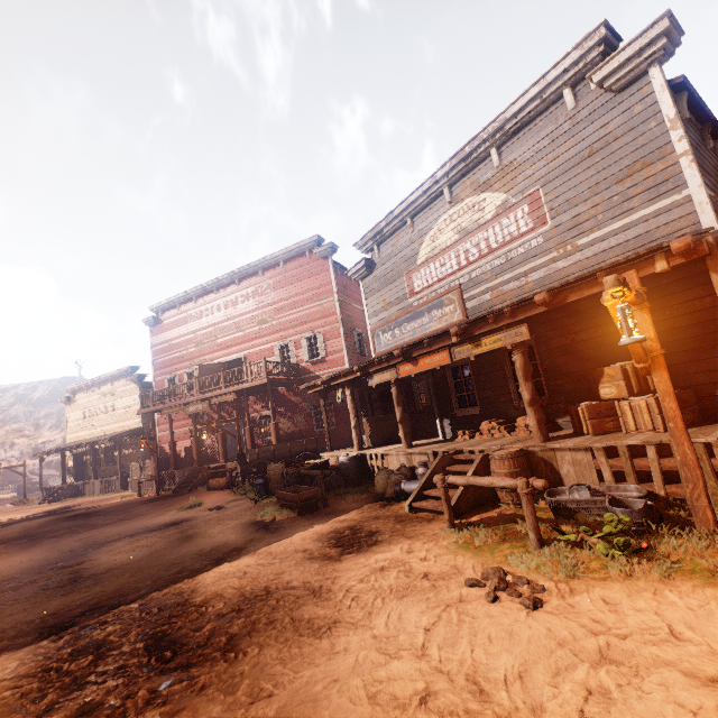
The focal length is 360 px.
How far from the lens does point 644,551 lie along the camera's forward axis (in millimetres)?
4062

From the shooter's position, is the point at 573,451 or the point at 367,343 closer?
the point at 573,451

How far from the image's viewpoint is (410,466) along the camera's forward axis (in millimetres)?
9969

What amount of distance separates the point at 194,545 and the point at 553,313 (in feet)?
31.7

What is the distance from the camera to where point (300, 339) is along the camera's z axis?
2112cm

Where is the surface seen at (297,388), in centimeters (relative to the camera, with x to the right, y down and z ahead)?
(-356, 173, 2092)

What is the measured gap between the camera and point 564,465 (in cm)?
656

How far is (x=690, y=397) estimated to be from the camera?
6219 millimetres

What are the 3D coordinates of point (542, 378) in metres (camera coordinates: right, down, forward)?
(4.44, 0.48, 8.70)

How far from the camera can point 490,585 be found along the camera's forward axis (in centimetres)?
395

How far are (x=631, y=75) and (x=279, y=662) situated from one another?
10.9 m

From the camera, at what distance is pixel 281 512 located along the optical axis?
9.37 metres

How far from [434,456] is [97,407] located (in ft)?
99.8

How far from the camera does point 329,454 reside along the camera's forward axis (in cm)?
1365

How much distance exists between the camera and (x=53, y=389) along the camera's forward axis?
74.2m

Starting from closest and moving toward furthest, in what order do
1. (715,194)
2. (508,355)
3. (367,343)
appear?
(715,194) < (508,355) < (367,343)

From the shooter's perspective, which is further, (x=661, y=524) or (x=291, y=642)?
(x=661, y=524)

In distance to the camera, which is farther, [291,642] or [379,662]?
[291,642]

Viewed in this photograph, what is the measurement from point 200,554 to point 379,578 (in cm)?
430

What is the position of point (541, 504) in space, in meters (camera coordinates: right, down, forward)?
(3.27, 2.61, 6.45)

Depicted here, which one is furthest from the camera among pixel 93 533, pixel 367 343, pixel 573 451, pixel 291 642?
pixel 367 343

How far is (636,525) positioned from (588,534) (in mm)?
653

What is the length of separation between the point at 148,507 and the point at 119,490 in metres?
12.2
